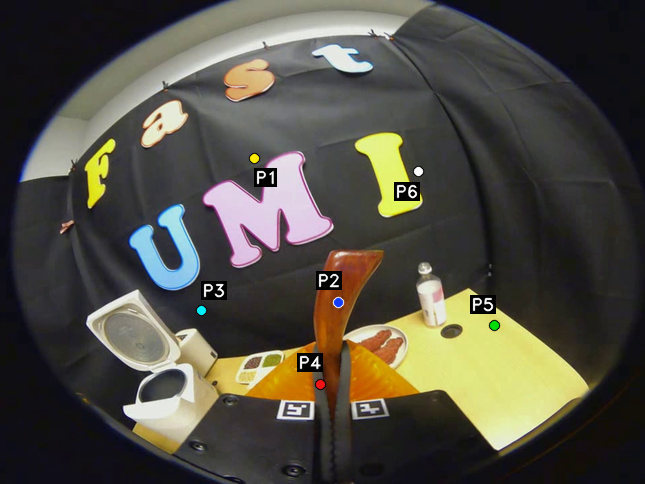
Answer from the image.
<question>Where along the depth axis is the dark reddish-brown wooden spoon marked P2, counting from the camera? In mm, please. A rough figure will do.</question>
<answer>109 mm</answer>
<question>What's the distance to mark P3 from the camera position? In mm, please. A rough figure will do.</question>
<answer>687 mm</answer>
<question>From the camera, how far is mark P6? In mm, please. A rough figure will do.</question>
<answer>634 mm</answer>
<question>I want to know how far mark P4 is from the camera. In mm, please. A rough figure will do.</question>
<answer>81 mm</answer>
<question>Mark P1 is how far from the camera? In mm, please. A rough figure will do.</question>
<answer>614 mm</answer>
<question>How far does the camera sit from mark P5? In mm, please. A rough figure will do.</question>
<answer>330 mm</answer>
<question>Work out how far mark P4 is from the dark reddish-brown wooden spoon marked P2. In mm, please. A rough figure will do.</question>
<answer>50 mm</answer>
